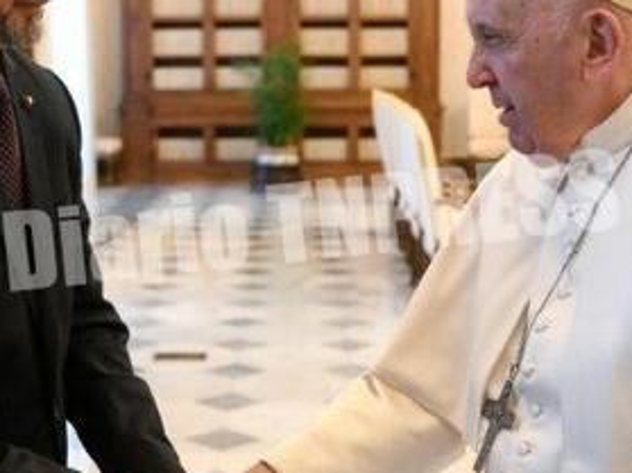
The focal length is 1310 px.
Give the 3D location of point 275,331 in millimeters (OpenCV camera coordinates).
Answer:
(-231, 538, 7429)

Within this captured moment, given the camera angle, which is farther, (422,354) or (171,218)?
(171,218)

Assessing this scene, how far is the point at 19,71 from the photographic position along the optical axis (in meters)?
2.02

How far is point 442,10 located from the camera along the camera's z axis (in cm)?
1362

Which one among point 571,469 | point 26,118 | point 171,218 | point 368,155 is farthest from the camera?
point 368,155

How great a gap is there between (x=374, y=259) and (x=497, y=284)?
7.91 m

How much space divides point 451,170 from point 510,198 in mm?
7917

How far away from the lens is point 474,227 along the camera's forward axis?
202 centimetres

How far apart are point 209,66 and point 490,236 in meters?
11.8

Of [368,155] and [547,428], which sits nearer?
[547,428]

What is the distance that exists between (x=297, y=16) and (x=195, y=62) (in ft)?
3.81

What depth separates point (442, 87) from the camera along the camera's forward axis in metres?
13.8

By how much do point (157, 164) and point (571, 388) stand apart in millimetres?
12214

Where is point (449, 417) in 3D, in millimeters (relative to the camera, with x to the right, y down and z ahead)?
(207, 281, 2041)

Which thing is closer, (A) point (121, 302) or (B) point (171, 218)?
(A) point (121, 302)

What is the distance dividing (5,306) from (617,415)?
80cm

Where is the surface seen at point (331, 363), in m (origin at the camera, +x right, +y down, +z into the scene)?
(0.08, 0.64, 6.68)

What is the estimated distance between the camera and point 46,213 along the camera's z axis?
1.91m

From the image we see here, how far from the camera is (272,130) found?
42.6 ft

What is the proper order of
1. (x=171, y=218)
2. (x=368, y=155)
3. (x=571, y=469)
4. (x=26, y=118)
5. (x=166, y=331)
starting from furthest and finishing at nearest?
(x=368, y=155) > (x=171, y=218) > (x=166, y=331) > (x=26, y=118) > (x=571, y=469)

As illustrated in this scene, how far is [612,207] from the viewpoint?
5.71 feet

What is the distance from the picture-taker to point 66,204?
6.54 ft

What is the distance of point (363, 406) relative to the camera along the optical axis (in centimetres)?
210
